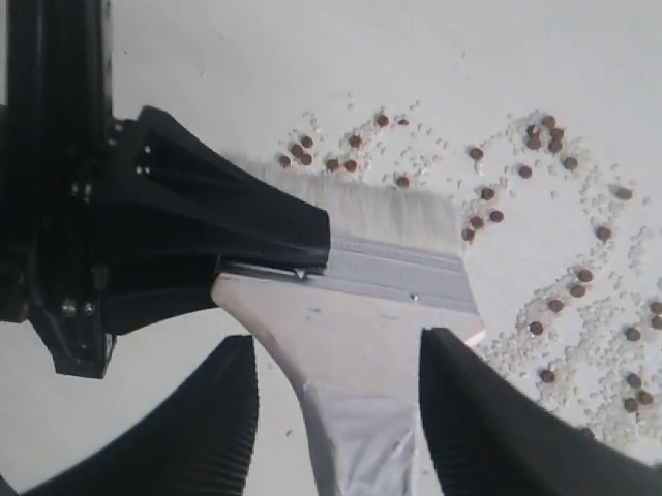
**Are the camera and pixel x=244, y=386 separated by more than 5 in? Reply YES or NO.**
NO

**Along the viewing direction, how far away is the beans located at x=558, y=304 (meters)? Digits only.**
0.303

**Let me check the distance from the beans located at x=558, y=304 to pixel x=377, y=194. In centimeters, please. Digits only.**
12.6

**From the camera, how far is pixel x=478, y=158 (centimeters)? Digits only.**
31.7

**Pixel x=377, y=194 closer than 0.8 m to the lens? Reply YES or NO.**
YES

